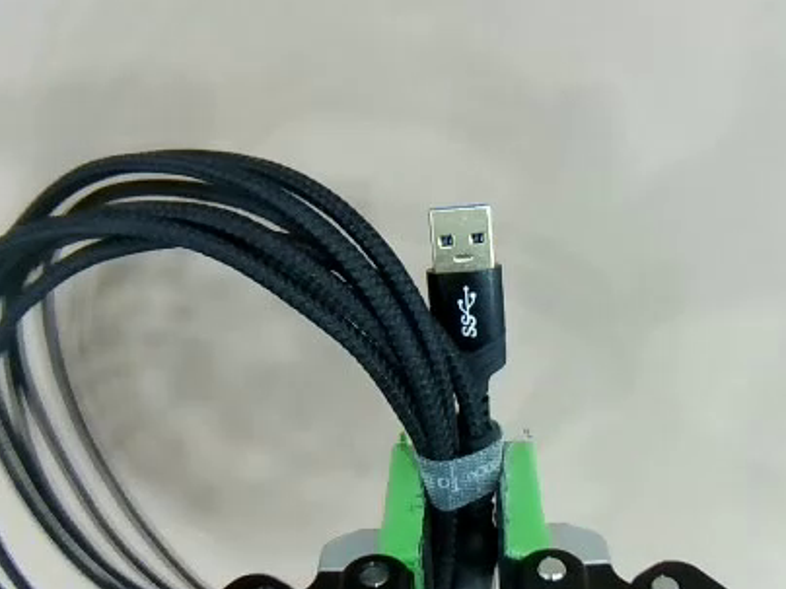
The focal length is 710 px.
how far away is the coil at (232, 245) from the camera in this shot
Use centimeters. The depth is 12.3 cm.
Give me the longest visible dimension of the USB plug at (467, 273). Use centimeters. Roughly 3.1 cm at its longest.
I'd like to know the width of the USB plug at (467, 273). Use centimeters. Around 1.4 cm, I'd say.
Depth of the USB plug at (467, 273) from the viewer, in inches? About 5.1 in from the camera.
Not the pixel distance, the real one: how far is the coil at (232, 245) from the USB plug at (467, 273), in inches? Somewhere around 1.7 in.
